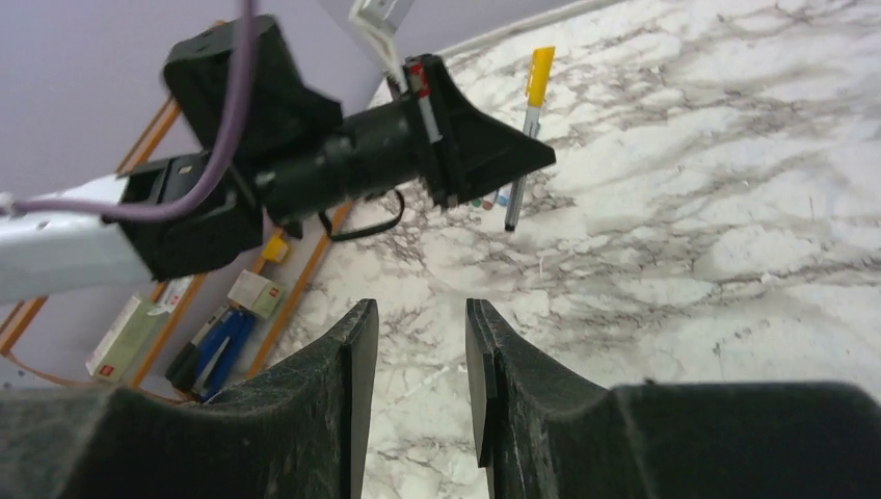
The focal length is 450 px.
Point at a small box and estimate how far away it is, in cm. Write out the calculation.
Pixel: (258, 293)
Edges: (247, 309), (265, 278)
Apparent size = sqrt((265 - 247)^2 + (309 - 278)^2) = 36 px
True size ≈ 5.6 cm
Depth = focal length * true size / apparent size = 450 * 5.6 / 36 = 70.0 cm
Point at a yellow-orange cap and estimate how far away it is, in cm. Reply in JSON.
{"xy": [542, 56], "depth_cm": 31.3}
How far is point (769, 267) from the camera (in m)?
0.336
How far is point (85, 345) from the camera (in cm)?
66.4
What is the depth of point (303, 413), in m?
0.065
